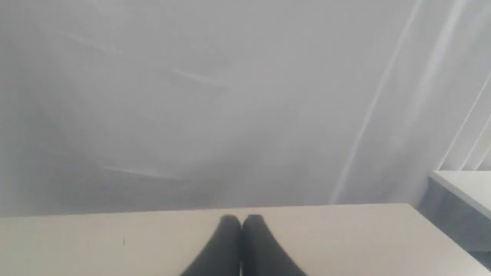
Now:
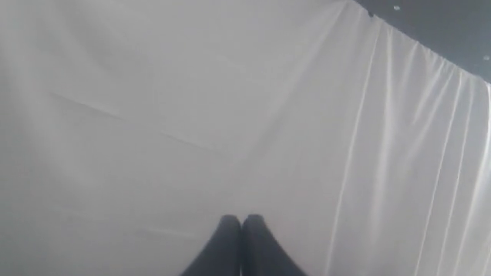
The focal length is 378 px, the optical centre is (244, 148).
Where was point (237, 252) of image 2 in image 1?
on the gripper
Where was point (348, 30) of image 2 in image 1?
out of view
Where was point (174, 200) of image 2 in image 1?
[205, 41]
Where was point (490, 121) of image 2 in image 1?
out of view
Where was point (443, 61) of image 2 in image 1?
out of view
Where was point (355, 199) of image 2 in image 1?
[409, 59]
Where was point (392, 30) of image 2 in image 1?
out of view
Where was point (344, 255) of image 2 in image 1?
[381, 120]
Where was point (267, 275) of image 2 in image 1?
on the gripper
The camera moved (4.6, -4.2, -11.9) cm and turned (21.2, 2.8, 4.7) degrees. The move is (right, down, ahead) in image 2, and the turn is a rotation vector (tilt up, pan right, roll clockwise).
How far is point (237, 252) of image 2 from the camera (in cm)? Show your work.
In image 1: it moves with the camera, so can't triangulate
Estimated depth: about 9.3 cm
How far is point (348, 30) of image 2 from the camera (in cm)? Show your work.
In image 1: out of view, so can't triangulate
Estimated depth: about 118.3 cm
